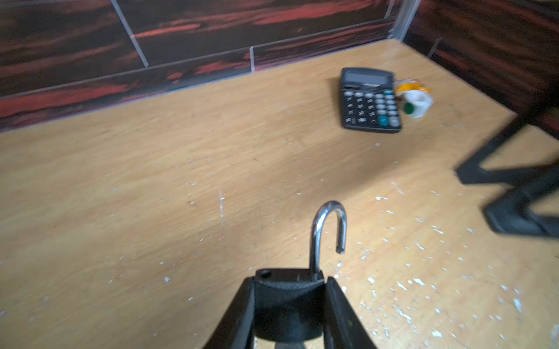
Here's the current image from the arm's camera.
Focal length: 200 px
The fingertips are 0.16 metres off the table.
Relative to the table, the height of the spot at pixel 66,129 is 0.00 metres.
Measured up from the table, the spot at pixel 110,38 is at 0.10 metres.
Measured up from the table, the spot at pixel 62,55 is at 0.08 metres.
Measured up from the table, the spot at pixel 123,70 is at 0.04 metres.
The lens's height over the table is 0.27 metres.
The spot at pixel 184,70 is 0.02 metres above the table.
